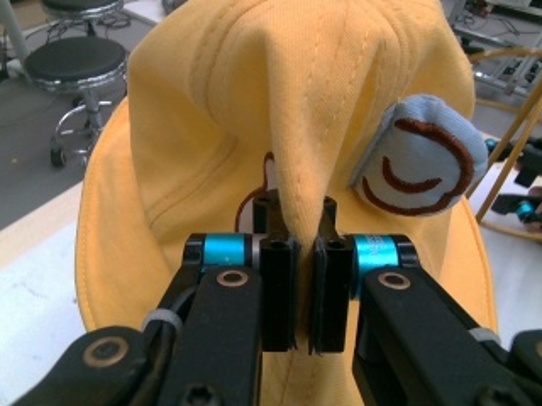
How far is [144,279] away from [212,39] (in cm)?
11.2

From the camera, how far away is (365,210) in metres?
0.174

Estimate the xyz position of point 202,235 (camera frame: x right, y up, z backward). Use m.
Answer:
(-0.017, -0.008, -0.089)

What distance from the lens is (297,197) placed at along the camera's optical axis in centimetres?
9.1

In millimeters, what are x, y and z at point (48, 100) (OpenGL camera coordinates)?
(-1055, 485, -1688)

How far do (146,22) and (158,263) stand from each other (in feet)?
8.484

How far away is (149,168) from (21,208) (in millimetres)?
1346

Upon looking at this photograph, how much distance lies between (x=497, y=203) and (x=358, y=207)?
0.283 meters

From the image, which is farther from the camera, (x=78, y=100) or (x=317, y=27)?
(x=78, y=100)

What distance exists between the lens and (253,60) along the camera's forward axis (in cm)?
9.7

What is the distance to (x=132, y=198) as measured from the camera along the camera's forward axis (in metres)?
0.184

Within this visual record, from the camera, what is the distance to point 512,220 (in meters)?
0.492

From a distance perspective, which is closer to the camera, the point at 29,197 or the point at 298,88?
the point at 298,88

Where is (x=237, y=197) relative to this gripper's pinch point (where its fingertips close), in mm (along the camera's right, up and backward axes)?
(-19, 10, -44)

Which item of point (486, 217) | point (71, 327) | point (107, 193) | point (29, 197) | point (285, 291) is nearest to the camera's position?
point (285, 291)

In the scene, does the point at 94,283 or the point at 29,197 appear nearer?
the point at 94,283

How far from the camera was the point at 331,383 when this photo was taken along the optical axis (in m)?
0.098

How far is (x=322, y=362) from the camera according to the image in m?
0.096

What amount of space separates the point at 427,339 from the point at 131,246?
148 mm

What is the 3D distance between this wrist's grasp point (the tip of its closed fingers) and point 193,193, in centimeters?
6.6

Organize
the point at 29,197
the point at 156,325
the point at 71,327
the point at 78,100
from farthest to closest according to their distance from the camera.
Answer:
the point at 78,100, the point at 29,197, the point at 71,327, the point at 156,325

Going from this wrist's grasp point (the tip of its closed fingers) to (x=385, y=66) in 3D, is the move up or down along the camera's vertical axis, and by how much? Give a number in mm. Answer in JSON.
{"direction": "up", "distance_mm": 47}

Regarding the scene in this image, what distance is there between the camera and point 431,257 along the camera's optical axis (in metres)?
0.195

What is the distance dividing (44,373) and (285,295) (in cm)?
33.9

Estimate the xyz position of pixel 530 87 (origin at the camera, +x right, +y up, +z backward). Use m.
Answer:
(1.342, 0.600, -1.942)

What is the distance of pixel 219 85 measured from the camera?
0.111 meters

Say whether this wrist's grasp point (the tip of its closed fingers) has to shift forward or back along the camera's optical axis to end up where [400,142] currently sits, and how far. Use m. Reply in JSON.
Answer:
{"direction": "forward", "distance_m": 0.021}
